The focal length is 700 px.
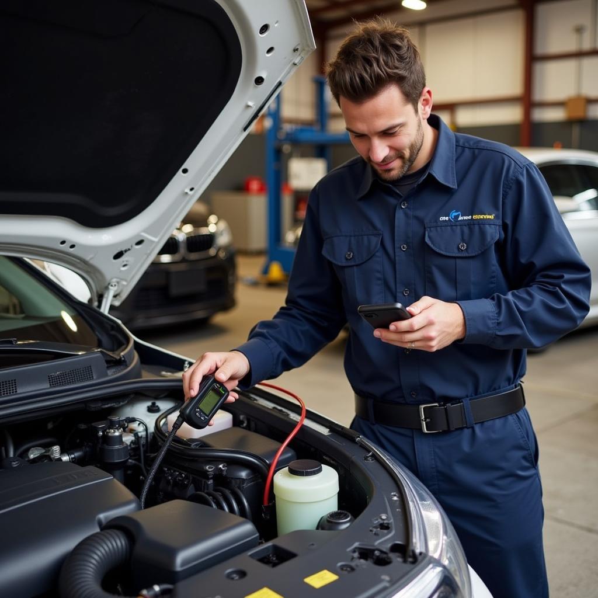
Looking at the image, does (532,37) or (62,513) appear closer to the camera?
(62,513)

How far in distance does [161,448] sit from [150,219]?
2.21 ft

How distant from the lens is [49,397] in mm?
1464

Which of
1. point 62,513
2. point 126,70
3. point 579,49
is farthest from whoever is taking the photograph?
point 579,49

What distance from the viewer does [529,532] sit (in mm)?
1539

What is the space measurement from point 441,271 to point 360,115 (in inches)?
15.1

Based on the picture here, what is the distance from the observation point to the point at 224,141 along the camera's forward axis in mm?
1691

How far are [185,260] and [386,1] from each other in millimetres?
9662

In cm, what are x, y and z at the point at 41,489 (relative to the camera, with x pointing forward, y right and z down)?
(120, -44, 33)

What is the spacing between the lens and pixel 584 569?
2.32 meters

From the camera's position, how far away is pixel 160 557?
1.01 meters

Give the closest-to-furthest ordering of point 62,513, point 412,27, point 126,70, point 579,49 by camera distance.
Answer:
point 62,513, point 126,70, point 579,49, point 412,27

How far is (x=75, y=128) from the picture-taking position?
4.78 ft

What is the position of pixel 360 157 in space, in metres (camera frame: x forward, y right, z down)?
(1.68, 0.15, -0.34)

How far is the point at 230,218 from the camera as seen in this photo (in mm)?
11641

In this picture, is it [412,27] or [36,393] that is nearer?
[36,393]

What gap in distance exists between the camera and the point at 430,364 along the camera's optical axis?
154 centimetres

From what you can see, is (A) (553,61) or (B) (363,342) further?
(A) (553,61)

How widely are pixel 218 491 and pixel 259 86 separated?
35.3 inches

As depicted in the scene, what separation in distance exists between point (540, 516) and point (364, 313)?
2.23ft

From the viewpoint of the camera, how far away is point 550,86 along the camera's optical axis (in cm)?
1153

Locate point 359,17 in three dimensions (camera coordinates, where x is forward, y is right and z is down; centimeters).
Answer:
(1320, 115, -535)

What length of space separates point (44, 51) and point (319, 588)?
104 cm
